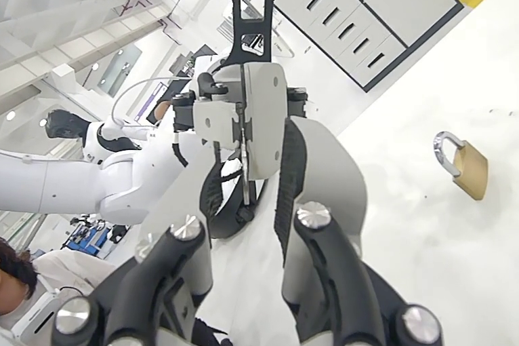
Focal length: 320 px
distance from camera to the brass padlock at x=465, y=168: 11 in
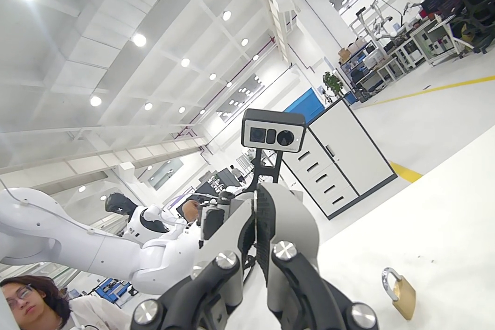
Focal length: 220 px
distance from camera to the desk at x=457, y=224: 13 in
